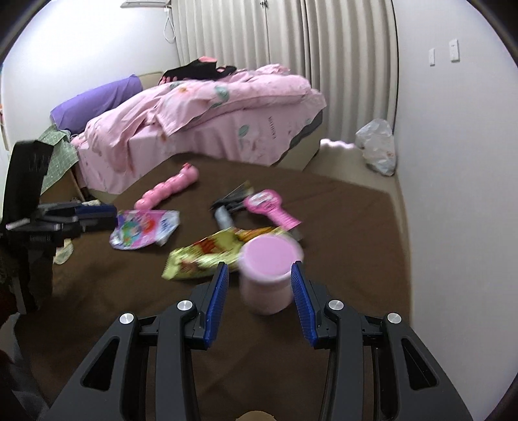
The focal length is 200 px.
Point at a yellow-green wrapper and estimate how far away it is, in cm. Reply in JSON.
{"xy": [207, 256], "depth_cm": 21.2}
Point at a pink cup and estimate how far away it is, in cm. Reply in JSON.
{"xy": [269, 275], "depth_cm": 14.9}
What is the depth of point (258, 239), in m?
0.18
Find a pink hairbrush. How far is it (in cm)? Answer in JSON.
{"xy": [269, 207], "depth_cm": 28.6}
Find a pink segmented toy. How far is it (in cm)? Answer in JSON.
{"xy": [168, 189], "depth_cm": 32.9}
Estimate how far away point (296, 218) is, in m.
0.29
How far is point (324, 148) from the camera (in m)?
1.81
